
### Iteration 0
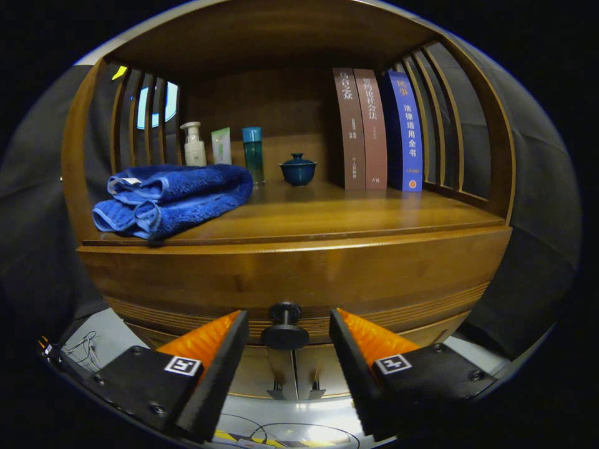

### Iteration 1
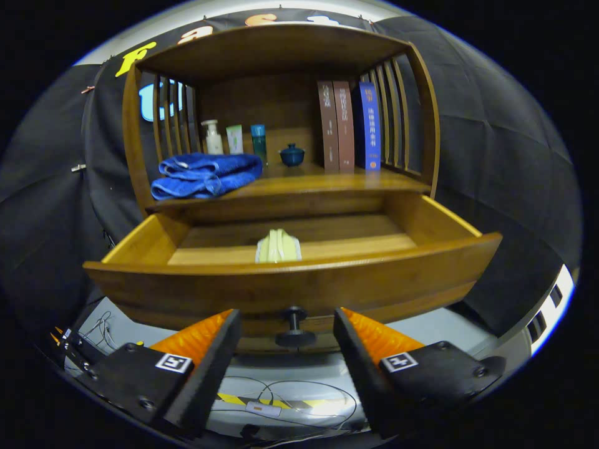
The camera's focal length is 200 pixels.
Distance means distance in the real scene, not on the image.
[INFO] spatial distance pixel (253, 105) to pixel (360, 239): 53.8cm.
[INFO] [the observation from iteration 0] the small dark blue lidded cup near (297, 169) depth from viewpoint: 35.2cm.
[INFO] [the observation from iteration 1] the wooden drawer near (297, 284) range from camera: 15.3cm.
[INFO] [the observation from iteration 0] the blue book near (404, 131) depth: 26.0cm.
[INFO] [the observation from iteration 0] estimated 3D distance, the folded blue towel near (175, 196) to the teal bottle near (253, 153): 23.2cm.
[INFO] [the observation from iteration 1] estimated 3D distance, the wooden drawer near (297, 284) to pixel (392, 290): 9.2cm.
